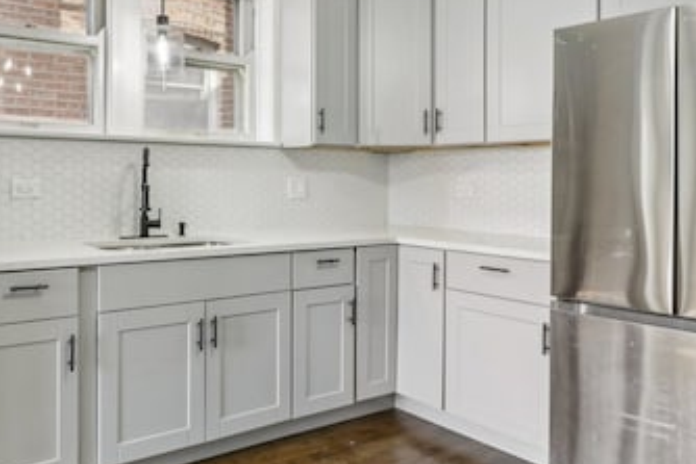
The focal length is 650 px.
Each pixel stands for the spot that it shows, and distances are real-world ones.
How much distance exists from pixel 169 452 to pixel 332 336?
36.7 inches

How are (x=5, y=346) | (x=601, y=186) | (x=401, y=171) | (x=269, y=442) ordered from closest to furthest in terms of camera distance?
(x=5, y=346) → (x=601, y=186) → (x=269, y=442) → (x=401, y=171)

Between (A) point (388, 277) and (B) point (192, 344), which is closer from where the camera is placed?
(B) point (192, 344)

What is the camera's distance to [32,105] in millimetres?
2779

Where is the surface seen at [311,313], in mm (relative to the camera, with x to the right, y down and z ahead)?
(-186, 375, 3080)

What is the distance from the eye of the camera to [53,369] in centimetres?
224

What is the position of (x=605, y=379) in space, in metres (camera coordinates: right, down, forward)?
(0.89, 0.52, 2.56)

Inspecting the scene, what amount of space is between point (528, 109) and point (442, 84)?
513 millimetres

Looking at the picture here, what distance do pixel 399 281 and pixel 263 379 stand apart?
911mm

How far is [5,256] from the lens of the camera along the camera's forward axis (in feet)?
7.08

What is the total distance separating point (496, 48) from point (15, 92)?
231cm

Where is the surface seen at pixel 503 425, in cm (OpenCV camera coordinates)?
(64, 83, 305)

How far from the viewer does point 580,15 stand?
300cm

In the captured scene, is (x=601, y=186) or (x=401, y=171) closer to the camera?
(x=601, y=186)

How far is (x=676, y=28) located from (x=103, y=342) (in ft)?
7.45

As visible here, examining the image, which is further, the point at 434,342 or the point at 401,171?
the point at 401,171

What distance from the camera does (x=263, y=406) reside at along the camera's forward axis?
115 inches

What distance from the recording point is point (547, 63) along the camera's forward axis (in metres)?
3.10

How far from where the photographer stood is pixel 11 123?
2.67 meters

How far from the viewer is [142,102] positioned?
9.92ft

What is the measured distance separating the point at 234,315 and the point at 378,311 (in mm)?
860

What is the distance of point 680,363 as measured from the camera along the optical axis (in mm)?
2380

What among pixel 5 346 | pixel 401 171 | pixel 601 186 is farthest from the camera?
pixel 401 171
